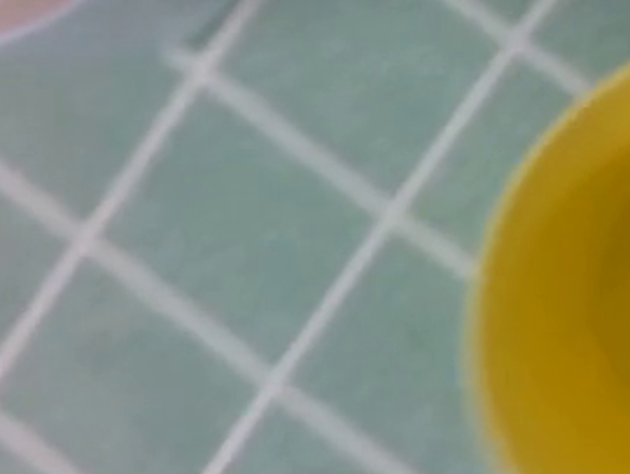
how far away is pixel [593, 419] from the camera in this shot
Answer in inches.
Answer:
9.8 inches.
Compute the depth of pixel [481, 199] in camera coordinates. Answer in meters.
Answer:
0.283 meters.
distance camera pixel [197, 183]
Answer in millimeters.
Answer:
293 millimeters.
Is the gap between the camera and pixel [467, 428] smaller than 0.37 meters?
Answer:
Yes.
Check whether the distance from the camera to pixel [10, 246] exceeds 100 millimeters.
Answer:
Yes.
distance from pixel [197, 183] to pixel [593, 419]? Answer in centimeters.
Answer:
9.6 centimeters.
